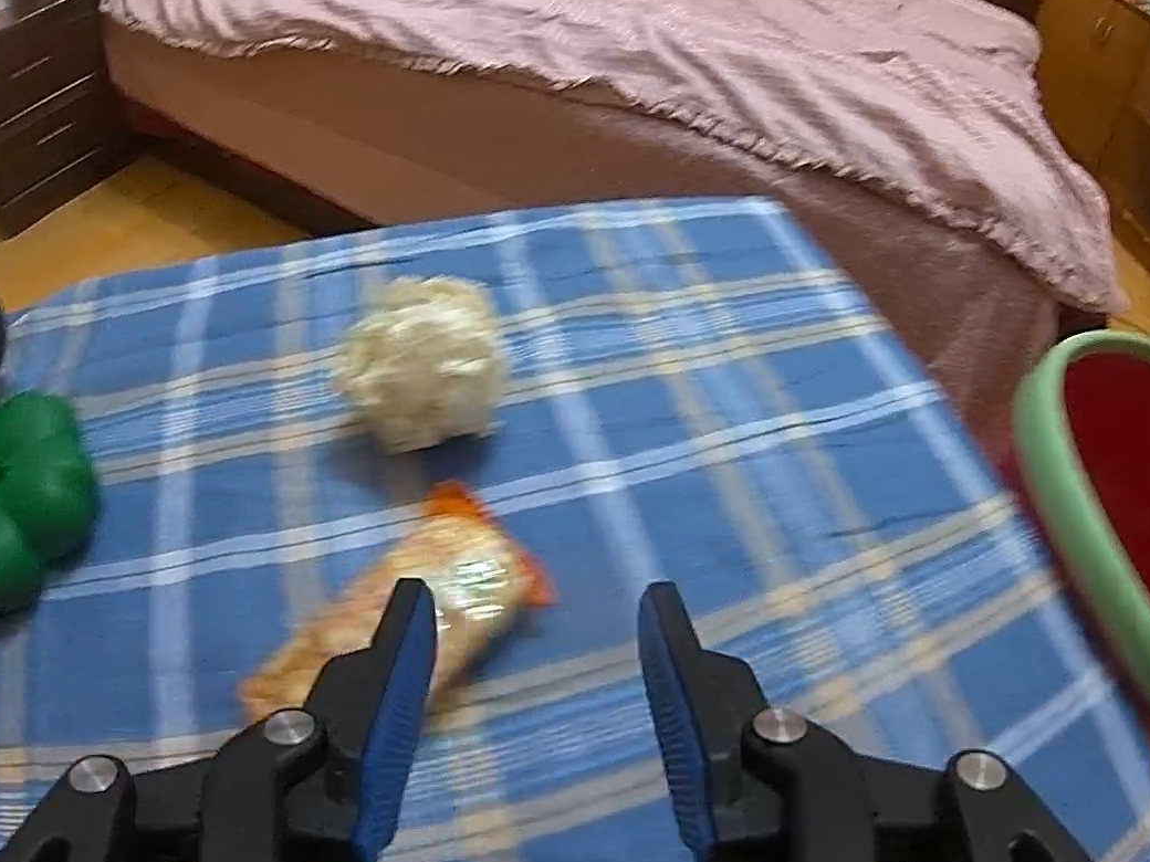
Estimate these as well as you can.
The pink cover at [777, 45] is fixed. To meet it, should the white tissue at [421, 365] go farther from the camera or closer to the camera? Reply with one of those two words. Return JSON. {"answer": "farther"}
If the pink cover at [777, 45] were picked up and set down at the white tissue, which way would it have moved across the image: left or right? Return JSON. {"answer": "left"}
Hey, can you tell me if the white tissue is wider than 77 mm? Return JSON. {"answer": false}
Is the orange snack packet to the right of the pink cover at [777, 45] or to the left of it, in the image? Return JSON. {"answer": "left"}
